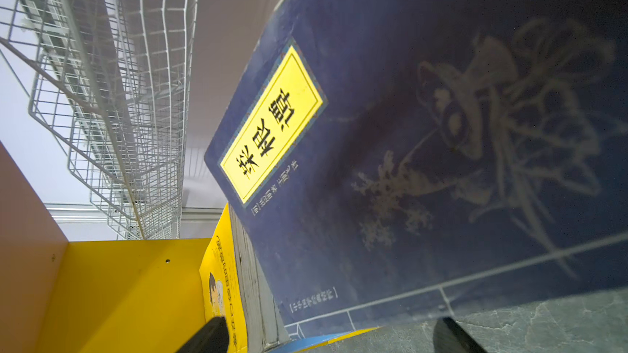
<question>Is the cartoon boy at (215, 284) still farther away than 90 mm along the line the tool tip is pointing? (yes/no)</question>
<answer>yes</answer>
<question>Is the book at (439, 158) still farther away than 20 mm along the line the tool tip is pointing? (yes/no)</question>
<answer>no</answer>
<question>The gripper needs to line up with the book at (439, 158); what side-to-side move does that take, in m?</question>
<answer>To line the gripper up with the book at (439, 158), it needs to move 0.035 m to the right.</answer>
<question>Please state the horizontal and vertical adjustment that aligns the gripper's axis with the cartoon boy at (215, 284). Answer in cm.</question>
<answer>In the tool frame, pointing the fingers straight at the cartoon boy at (215, 284) calls for a shift of 15.6 cm to the left and 17.9 cm down.</answer>
